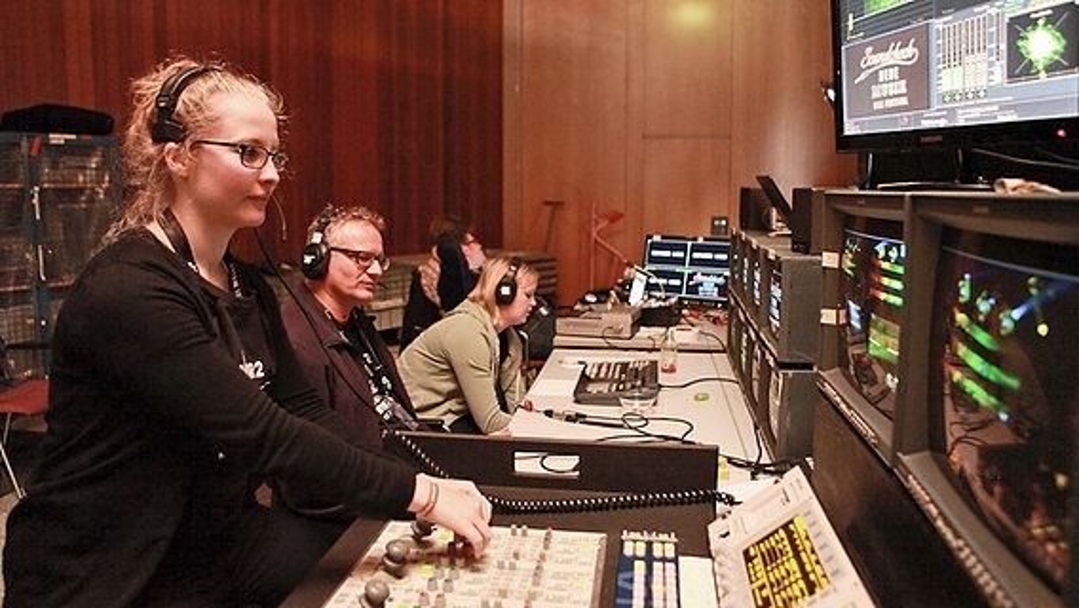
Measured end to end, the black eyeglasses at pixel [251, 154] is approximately fourteen centimetres.
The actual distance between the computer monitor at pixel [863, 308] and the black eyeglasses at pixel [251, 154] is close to ninety-five centimetres.
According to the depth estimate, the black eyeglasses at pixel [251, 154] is one hundred eighty-eight centimetres from the camera.
